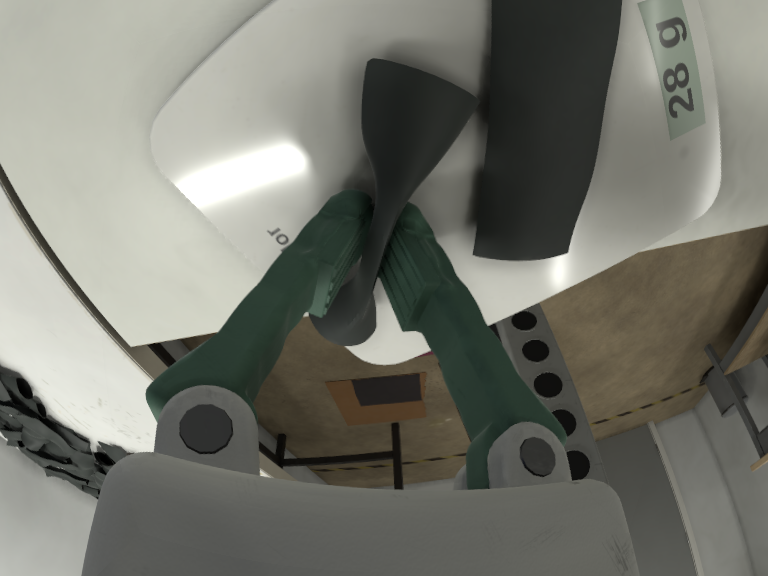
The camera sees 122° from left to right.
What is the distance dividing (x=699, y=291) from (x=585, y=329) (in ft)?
2.219

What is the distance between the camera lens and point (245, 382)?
0.066m

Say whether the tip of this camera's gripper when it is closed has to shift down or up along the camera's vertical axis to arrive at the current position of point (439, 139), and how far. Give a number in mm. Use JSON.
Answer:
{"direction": "up", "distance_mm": 20}

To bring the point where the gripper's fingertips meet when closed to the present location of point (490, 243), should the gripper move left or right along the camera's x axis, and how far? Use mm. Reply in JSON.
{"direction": "right", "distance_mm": 46}

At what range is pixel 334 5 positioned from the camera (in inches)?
3.30

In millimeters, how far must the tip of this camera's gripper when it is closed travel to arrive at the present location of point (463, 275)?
49

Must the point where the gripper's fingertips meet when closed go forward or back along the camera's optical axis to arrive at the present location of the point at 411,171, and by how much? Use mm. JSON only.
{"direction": "back", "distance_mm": 34}

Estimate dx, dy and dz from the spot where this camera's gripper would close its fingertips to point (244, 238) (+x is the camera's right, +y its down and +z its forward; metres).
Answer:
(-0.052, 0.003, 0.005)

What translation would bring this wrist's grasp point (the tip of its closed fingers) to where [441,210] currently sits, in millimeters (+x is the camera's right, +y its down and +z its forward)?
(27, -7, 0)

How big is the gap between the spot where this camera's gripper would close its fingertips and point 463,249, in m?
0.041

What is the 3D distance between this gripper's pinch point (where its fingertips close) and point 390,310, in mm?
49

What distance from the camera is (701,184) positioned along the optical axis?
0.122 m

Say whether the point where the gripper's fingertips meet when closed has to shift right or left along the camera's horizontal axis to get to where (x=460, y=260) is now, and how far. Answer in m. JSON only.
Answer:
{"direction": "right", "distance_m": 0.037}

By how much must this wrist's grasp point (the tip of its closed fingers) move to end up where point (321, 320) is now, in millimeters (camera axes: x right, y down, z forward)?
(-20, 36, 11)

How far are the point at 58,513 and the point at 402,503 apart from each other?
3.874ft

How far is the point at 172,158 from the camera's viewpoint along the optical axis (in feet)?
0.371

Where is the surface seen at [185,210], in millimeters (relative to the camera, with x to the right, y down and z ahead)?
(-92, -36, 148)

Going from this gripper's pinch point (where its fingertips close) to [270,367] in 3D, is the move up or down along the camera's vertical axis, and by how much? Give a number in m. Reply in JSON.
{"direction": "down", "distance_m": 0.042}

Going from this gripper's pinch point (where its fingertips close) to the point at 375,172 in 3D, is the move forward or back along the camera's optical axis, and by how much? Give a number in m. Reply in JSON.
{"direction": "back", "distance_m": 0.028}

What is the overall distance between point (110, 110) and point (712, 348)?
2627 millimetres
